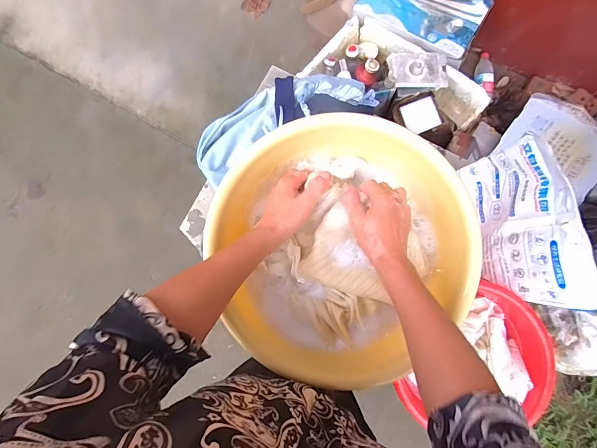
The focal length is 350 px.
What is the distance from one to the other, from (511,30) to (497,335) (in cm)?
133.4

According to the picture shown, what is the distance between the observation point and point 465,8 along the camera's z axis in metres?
1.261

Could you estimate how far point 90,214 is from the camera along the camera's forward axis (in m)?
1.475

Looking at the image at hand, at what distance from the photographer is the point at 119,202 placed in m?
1.493

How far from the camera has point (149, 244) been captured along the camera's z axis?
4.936 ft

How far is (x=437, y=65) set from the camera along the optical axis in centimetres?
118.3

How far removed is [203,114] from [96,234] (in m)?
0.689

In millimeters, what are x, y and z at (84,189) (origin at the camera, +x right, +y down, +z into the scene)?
(-909, -146, 1485)

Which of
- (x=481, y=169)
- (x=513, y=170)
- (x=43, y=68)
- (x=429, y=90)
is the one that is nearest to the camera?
(x=513, y=170)

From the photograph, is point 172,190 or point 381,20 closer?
point 381,20

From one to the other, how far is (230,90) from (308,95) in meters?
0.725

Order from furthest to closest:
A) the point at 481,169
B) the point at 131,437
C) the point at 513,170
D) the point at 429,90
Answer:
the point at 429,90
the point at 481,169
the point at 513,170
the point at 131,437

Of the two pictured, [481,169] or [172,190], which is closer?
[481,169]

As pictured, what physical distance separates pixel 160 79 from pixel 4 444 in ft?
5.463

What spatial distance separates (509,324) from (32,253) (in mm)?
1709

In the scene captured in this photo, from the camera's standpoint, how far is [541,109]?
1.407 m

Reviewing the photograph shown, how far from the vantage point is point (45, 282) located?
1.423m

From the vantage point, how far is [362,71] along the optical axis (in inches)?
49.25

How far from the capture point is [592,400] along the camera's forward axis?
4.367 ft

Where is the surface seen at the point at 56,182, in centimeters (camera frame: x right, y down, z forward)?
(-102.5, -17.8, 148.5)

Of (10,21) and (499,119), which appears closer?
(499,119)

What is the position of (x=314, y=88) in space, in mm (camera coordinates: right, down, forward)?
(44, -378, 974)

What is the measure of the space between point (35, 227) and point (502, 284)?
1.694m
